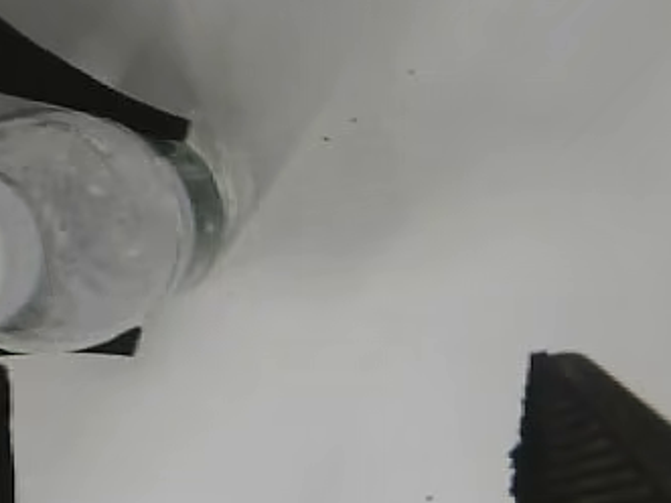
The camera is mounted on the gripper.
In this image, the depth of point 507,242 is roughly 0.332 metres.
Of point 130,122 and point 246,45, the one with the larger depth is point 246,45.
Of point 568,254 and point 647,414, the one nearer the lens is point 647,414.
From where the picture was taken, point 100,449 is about 0.350 metres away.
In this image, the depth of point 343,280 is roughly 0.338 metres.
